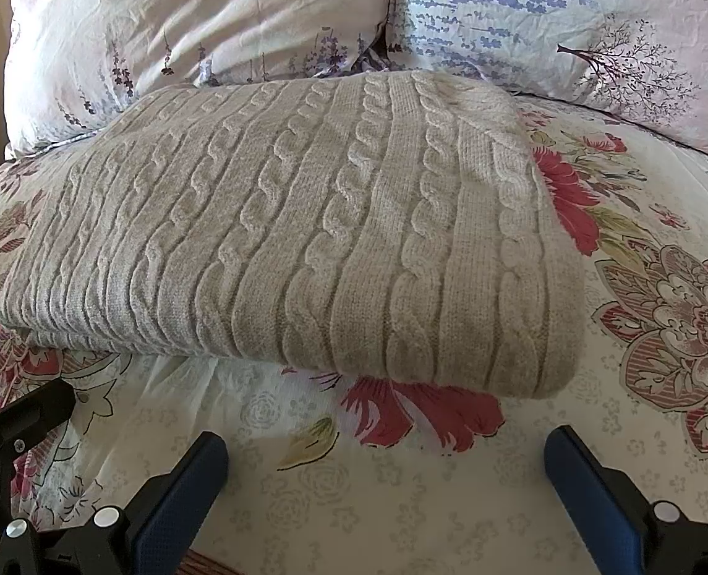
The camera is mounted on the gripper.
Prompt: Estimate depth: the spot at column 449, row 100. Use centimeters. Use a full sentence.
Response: In camera coordinates, the spot at column 449, row 100 has a depth of 16.3 cm.

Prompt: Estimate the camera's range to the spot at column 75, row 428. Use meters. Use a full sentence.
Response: From the lens, the spot at column 75, row 428 is about 0.110 m away.

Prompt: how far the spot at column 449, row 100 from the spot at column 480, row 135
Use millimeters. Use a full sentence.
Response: The distance separating the spot at column 449, row 100 and the spot at column 480, row 135 is roughly 41 mm.

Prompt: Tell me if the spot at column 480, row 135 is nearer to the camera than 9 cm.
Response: no

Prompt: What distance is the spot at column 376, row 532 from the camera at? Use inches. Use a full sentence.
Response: The spot at column 376, row 532 has a depth from the camera of 3.2 in.

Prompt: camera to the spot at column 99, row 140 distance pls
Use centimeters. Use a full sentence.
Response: The camera is separated from the spot at column 99, row 140 by 16.4 cm.

